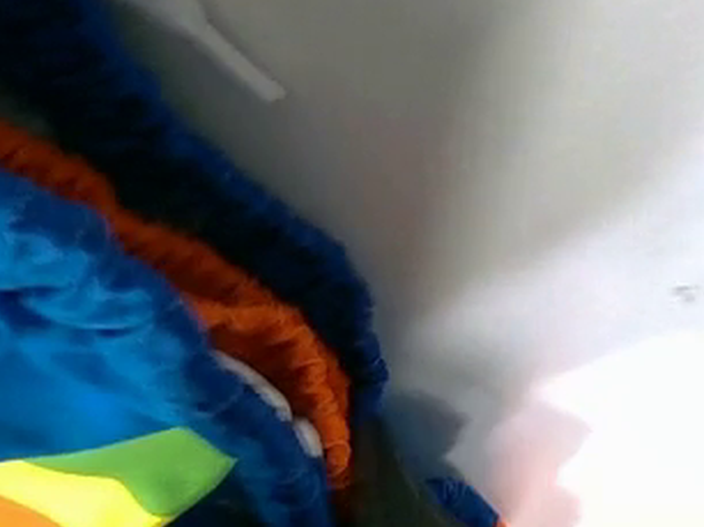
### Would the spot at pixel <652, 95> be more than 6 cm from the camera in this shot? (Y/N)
Y

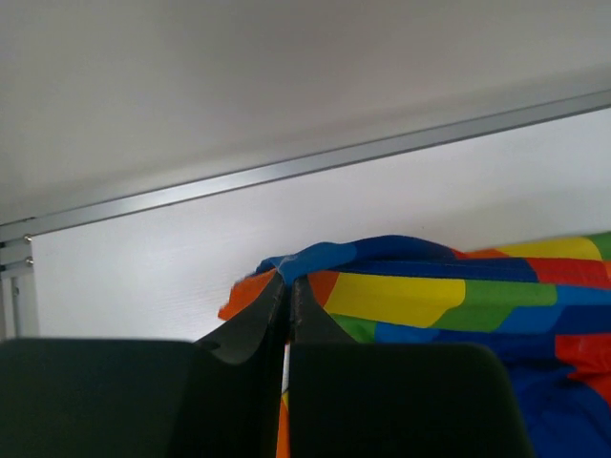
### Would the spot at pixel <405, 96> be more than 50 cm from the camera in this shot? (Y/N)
N

